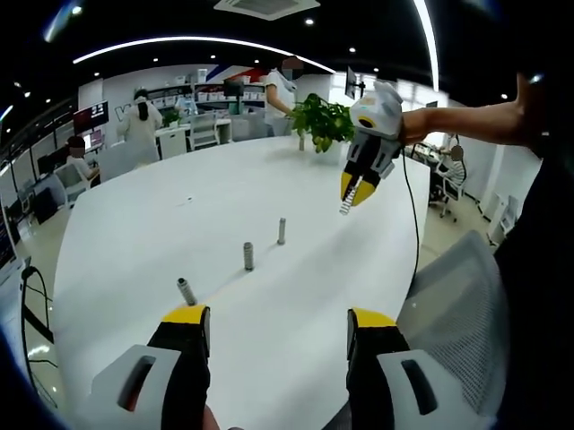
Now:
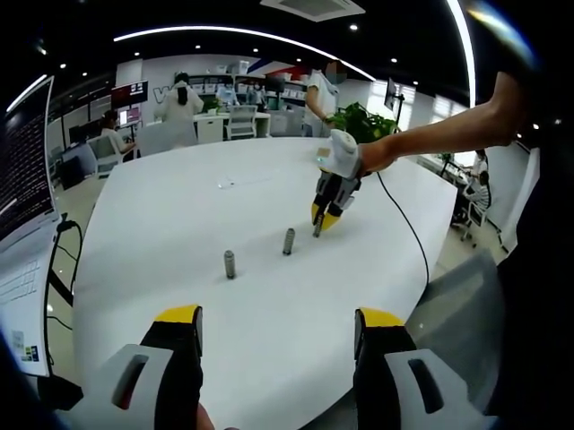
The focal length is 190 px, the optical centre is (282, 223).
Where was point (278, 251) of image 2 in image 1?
[243, 265]
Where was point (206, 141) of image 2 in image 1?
[170, 156]
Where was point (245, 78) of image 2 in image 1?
[204, 86]
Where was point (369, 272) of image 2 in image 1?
[346, 273]
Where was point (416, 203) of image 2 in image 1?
[389, 188]
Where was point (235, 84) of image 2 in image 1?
[195, 94]
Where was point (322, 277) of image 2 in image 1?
[294, 287]
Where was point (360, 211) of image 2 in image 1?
[330, 206]
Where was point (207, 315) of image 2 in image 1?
hidden
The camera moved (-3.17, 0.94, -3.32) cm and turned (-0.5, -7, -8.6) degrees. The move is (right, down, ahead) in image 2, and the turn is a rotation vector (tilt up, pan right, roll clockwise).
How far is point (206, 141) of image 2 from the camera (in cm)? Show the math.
Match in image 1: (170, 156)
Lens distortion: too large to triangulate
Depth ≈ 261.7 cm
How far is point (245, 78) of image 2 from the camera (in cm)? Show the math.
Match in image 1: (204, 86)
Lens distortion: too large to triangulate
Depth ≈ 441.6 cm
